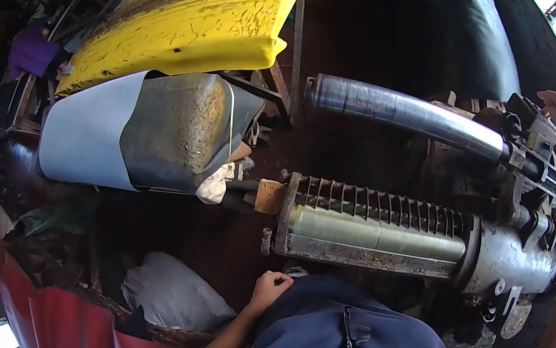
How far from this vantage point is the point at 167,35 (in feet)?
1.927

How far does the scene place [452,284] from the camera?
23.1 centimetres

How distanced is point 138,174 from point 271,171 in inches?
32.49

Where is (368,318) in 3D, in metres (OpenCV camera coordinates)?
(0.101, 0.161, 0.212)

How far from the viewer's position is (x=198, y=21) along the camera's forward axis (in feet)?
1.882

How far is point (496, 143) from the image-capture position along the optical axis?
0.184m

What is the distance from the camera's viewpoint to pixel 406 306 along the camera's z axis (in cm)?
102.4

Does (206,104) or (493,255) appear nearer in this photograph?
(493,255)

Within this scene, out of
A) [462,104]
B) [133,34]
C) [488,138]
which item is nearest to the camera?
[488,138]

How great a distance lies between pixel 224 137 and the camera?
2.080 feet

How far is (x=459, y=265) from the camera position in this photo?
22.7 cm

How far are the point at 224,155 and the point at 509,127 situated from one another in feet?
2.130

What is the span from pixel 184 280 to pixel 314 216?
3.853 ft

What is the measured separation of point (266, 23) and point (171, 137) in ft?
1.237

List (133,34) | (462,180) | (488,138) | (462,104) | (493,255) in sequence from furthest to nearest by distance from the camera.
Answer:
(133,34) > (462,104) > (462,180) > (493,255) > (488,138)

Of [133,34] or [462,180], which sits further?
[133,34]

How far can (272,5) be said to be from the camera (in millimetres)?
541

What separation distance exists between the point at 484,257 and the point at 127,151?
2.568 ft

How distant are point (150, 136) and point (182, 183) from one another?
15.0 cm

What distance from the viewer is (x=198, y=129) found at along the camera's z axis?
20.53 inches

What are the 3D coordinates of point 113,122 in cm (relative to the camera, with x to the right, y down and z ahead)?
(-46.0, -16.1, 52.4)

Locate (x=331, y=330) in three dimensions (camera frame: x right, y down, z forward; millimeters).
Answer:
(56, 166, 205)

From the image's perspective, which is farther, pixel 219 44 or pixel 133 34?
pixel 133 34
